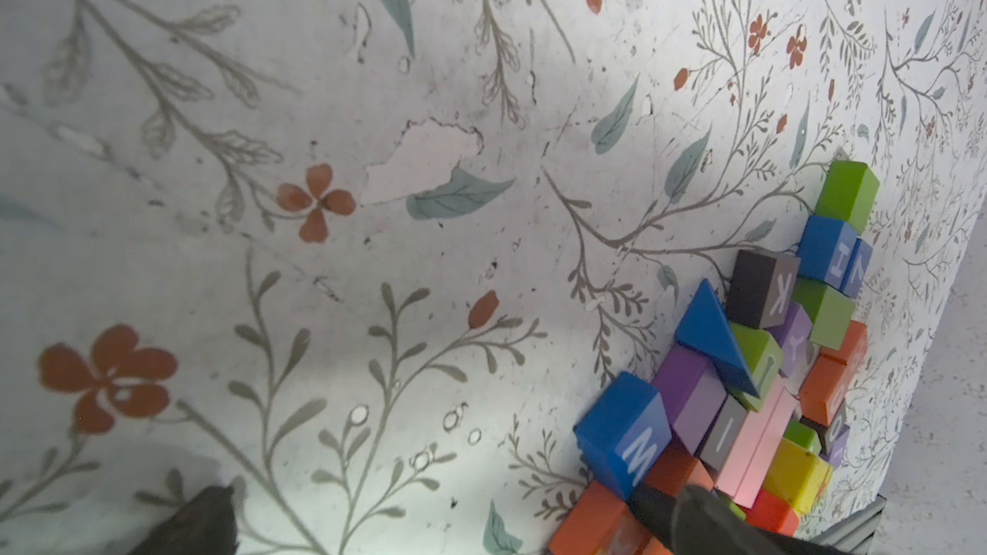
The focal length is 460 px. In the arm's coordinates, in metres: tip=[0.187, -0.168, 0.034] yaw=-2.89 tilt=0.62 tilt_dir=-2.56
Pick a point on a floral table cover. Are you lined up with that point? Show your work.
Floral table cover: at (315, 144)
Spot straight below the gripper: (400, 419)
Offset right in the picture ≈ -0.016 m
Offset up in the picture ≈ 0.068 m
Picture right, in the arm's axes = (cos(yaw), sin(yaw)) = (cos(-2.89), sin(-2.89)) = (-0.969, -0.249)
Picture up, in the arm's axes = (-sin(yaw), cos(yaw)) = (0.249, -0.969)
Move = offset right × picture right + offset up × picture up = -0.016 × (-0.969, -0.249) + 0.068 × (0.249, -0.969) = (0.032, -0.062) m
Goal = tip + move = (0.187, -0.168) + (0.032, -0.062) = (0.219, -0.230) m
Distance to move = √(0.032² + (-0.062)²) = 0.070 m
Lined up (within 0.02 m)? 0.070 ≥ 0.02, so no
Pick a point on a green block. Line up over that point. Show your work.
Green block: at (851, 185)
Spot straight below the gripper: (400, 419)
Offset right in the picture ≈ 0.262 m
Offset up in the picture ≈ 0.037 m
Picture right, in the arm's axes = (cos(yaw), sin(yaw)) = (cos(-2.89), sin(-2.89)) = (-0.969, -0.249)
Picture up, in the arm's axes = (-sin(yaw), cos(yaw)) = (0.249, -0.969)
Move = offset right × picture right + offset up × picture up = 0.262 × (-0.969, -0.249) + 0.037 × (0.249, -0.969) = (-0.245, -0.101) m
Goal = tip + move = (0.187, -0.168) + (-0.245, -0.101) = (-0.058, -0.269) m
Distance to move = √((-0.245)² + (-0.101)²) = 0.265 m
Lined up to begin with (within 0.02 m)? 0.265 ≥ 0.02, so no
